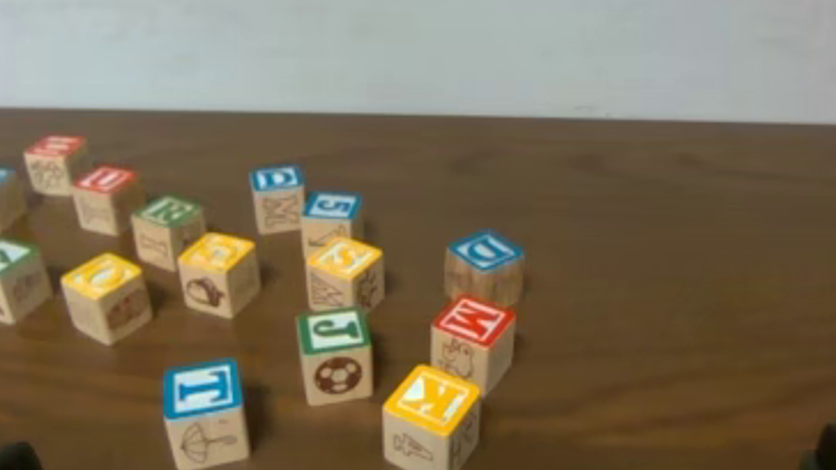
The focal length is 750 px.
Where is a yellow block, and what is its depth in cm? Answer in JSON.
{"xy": [434, 397], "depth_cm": 29.7}
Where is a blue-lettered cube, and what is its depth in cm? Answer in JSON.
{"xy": [484, 259], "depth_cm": 38.1}
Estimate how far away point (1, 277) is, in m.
0.37
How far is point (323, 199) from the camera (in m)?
0.43
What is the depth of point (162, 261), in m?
0.42
